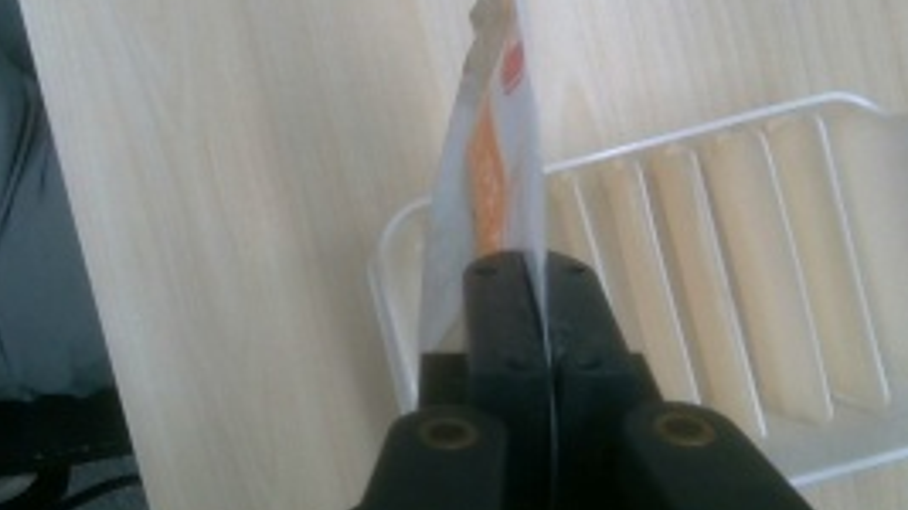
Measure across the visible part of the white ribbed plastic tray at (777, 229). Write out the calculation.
Physical size ≈ 14.9 cm
Edge pixels: (741, 118), (833, 473)
Size in pixels = √((833 - 741)² + (473 - 118)²) = 367 px
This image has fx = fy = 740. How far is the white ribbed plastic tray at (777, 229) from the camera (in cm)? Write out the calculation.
Distance from the camera = focal length · physical size / size in pixels = 740 · 14.9 / 367 = 30.0 cm
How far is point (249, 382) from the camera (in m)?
0.365
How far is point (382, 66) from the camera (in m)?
0.366
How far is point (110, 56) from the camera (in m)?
0.362
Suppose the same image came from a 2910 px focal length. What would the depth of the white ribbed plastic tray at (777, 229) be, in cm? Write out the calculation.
Distance from the camera = focal length · physical size / size in pixels = 2910 · 14.9 / 367 = 118.1 cm
